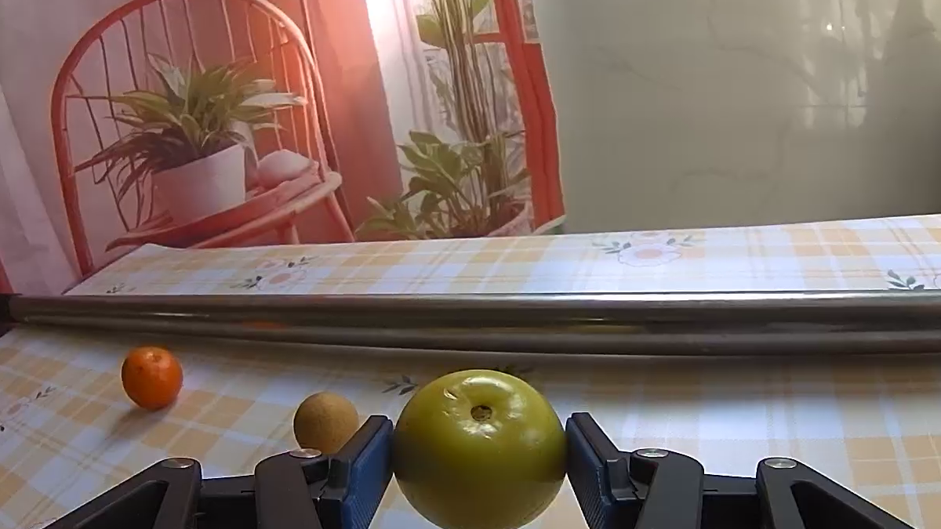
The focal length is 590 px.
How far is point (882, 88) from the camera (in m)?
1.03
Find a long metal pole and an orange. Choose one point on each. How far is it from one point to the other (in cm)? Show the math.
Long metal pole: at (866, 320), depth ≈ 20.3 cm
Orange: at (151, 372), depth ≈ 27.8 cm
Offset in the image plane ≈ 33.7 cm
Depth offset = 27.8 - 20.3 = 7.5 cm
Straight-line distance = √(offset in the image plane² + depth offset²) = √(33.7² + 7.5²) = 34.5 cm
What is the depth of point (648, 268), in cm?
33.5
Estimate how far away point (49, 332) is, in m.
0.43
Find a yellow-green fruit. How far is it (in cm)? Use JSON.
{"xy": [477, 440], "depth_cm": 12.4}
